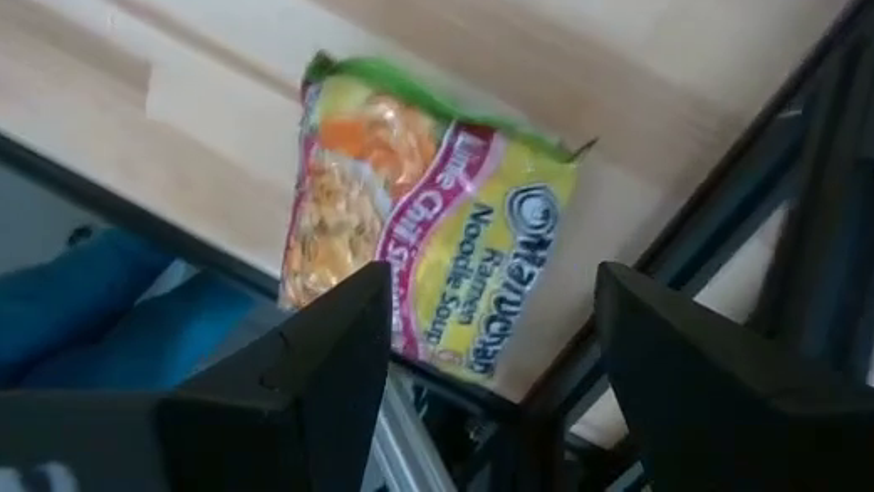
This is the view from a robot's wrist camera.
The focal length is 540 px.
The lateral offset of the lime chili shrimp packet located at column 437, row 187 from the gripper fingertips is 1.4 centimetres left.
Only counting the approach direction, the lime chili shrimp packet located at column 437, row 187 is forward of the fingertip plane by 9.4 centimetres.
